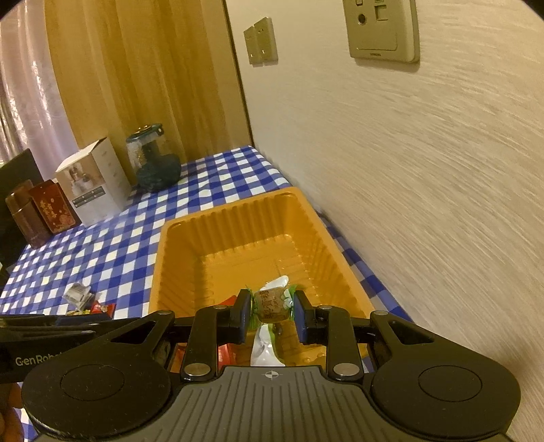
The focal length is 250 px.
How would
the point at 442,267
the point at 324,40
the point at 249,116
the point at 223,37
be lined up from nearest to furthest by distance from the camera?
the point at 442,267
the point at 324,40
the point at 223,37
the point at 249,116

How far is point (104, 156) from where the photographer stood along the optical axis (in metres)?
0.54

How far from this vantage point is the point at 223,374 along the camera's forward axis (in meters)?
0.06

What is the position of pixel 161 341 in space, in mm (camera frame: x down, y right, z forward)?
(33, -34, 70)

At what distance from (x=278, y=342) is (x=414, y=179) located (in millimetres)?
218

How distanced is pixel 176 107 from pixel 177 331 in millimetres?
705

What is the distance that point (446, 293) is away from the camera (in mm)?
190

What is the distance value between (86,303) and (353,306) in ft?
1.38

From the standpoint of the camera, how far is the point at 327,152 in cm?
33.9

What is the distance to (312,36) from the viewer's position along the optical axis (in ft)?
0.80

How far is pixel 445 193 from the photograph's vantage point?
165mm

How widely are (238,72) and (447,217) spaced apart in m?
0.68

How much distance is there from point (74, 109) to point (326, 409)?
0.83 meters

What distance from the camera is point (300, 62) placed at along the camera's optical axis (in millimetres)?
302

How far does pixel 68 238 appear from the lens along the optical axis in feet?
1.80

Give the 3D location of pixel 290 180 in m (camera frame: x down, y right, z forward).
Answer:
(-0.118, 0.043, 0.541)

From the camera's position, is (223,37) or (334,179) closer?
(334,179)

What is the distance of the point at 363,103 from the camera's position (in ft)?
0.73

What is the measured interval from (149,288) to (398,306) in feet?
1.18

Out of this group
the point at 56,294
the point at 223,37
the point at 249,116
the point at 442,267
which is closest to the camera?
the point at 442,267

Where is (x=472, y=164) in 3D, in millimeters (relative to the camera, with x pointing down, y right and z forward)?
(-48, 139, 129)
